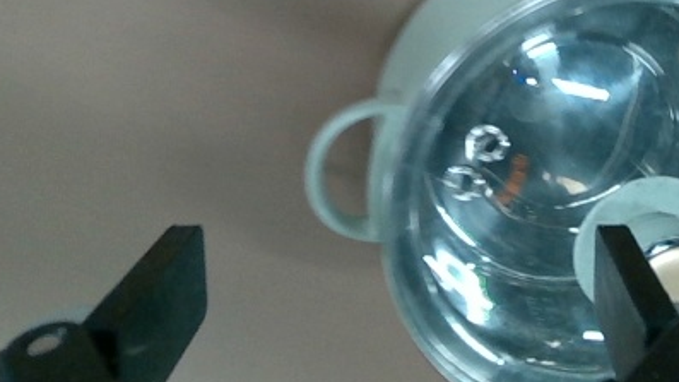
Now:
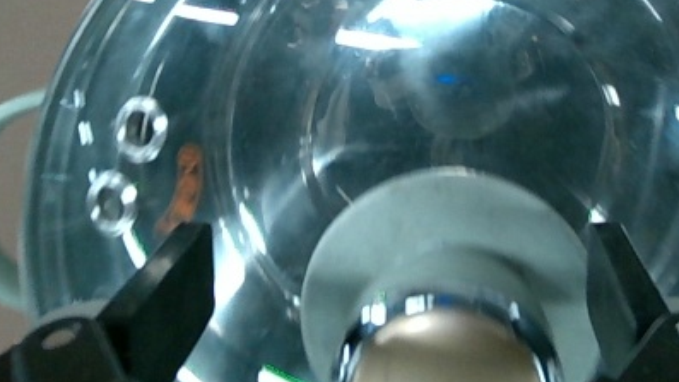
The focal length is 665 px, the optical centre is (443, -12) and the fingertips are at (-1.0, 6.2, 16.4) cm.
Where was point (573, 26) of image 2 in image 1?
[666, 74]
